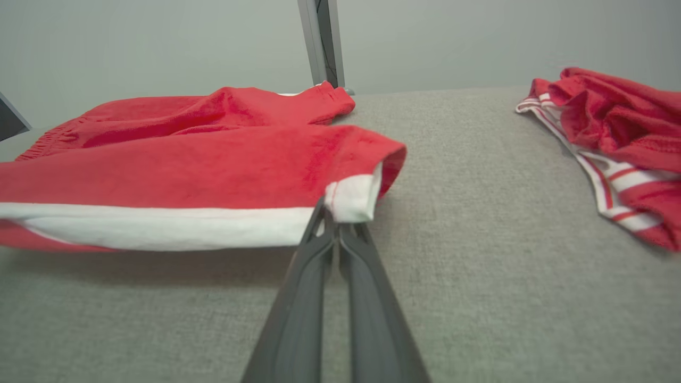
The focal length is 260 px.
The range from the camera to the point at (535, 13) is 20 in.
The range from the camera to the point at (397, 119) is 10 in.
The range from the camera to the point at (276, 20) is 22 in.
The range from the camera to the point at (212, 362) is 4 in.
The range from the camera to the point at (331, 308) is 5 in.
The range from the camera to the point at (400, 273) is 5 in.
